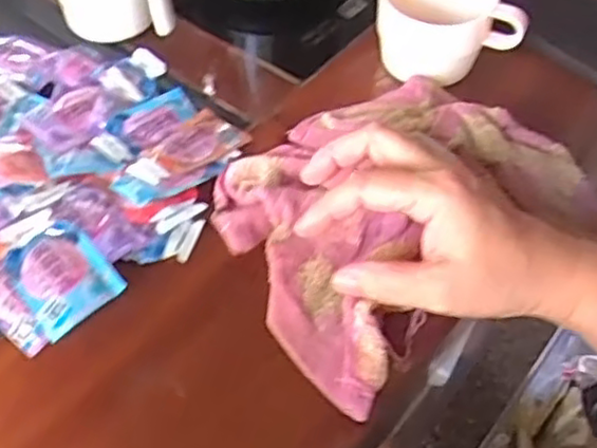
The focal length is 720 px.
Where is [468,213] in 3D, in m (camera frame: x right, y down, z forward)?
(0.085, -0.005, 0.360)

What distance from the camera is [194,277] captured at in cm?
41.8

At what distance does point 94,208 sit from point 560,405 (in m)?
0.772

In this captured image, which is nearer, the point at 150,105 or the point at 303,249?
the point at 303,249

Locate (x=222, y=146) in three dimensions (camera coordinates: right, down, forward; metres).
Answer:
(-0.050, -0.051, 0.474)

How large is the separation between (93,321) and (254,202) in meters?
0.114

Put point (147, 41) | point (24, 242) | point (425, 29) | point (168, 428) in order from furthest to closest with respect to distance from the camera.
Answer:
point (147, 41) → point (425, 29) → point (24, 242) → point (168, 428)

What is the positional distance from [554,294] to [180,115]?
277 millimetres

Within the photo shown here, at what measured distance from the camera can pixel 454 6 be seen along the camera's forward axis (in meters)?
0.542

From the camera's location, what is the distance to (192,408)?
371 mm

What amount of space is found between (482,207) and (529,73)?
0.215 meters

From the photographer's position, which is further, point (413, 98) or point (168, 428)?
point (413, 98)

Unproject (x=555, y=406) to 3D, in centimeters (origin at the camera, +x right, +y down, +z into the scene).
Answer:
(34.8, 24.7, 98.8)

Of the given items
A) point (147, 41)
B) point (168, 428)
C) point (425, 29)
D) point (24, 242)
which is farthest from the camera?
point (147, 41)

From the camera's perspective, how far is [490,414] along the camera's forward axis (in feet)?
3.653

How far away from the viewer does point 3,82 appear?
51.7 cm

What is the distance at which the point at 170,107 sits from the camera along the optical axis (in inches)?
19.79

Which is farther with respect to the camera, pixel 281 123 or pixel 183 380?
pixel 281 123

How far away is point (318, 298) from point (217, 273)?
0.203 ft

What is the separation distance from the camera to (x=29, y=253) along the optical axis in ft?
1.352

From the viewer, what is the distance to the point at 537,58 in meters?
0.531

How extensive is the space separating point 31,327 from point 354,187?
0.190m

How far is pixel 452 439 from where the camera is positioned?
111.6 cm
